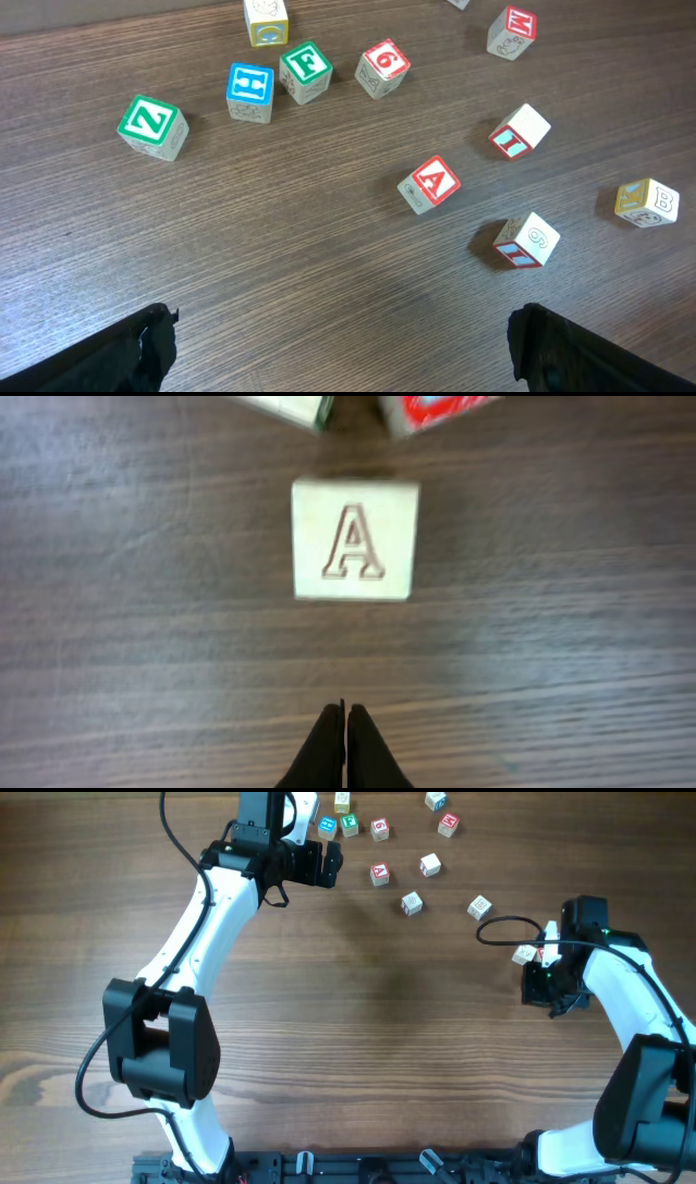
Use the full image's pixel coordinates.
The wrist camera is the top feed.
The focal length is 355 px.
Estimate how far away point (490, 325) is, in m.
0.27
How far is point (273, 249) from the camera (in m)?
0.25
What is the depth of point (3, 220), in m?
0.22
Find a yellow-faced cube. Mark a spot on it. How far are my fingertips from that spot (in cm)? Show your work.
Where the fingertips would meet: at (345, 321), depth: about 9.5 cm
Yellow-faced cube: at (646, 204), depth: about 28.9 cm
Ahead = object depth - fingertip depth = 28.9 - 9.5 = 19.4 cm
Right of the fingertips: about 24.7 cm
Down from the fingertips: about -2.7 cm
Straight-line distance = sqrt(ahead^2 + right^2 + down^2) = sqrt(19.4^2 + 24.7^2 + (-2.7)^2) = 31.5 cm
